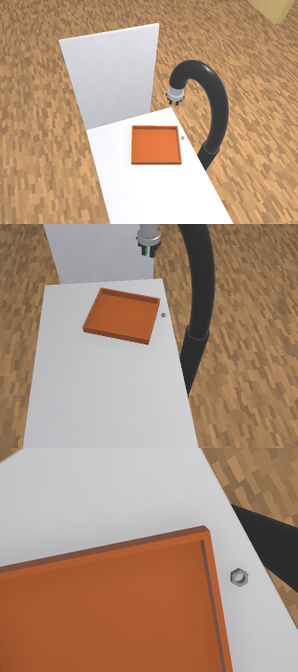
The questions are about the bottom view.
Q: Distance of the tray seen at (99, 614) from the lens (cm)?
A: ~34.3 cm.
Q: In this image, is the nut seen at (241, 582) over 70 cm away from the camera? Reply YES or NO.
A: NO.
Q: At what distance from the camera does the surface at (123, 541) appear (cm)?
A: ~32.6 cm.
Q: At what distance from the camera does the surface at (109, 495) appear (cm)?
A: ~31.4 cm.
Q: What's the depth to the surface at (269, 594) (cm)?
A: ~34.0 cm.
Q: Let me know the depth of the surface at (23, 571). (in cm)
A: ~30.0 cm.
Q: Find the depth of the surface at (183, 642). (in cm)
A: ~35.1 cm.
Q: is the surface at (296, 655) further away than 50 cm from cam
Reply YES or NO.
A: NO.
